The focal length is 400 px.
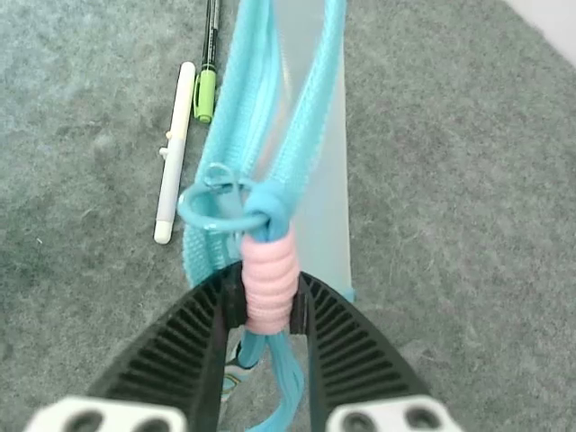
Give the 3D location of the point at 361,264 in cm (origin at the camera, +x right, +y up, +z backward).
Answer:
(5.0, -3.6, -31.0)

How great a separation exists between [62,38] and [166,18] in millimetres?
79

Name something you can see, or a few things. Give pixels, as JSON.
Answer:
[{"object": "light-blue pouch", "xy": [310, 135]}, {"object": "light-blue ring", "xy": [184, 211]}]

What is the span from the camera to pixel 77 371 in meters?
0.261

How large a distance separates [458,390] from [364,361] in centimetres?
25.4

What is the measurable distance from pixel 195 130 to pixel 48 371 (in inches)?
7.50

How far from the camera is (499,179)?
351 mm

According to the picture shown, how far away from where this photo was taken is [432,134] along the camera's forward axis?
348 millimetres

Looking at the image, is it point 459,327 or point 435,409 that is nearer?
point 435,409

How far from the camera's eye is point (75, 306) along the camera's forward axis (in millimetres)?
269

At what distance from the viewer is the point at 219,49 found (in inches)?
12.98

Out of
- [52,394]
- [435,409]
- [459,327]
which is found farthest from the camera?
[459,327]

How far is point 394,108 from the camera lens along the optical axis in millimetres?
347

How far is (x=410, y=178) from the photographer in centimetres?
33.4

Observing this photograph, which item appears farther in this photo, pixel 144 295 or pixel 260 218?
pixel 144 295

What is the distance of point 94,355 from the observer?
265mm

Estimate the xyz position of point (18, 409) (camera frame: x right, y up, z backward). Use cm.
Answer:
(-17.3, -12.1, -25.1)

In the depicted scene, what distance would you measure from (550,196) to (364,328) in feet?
1.089
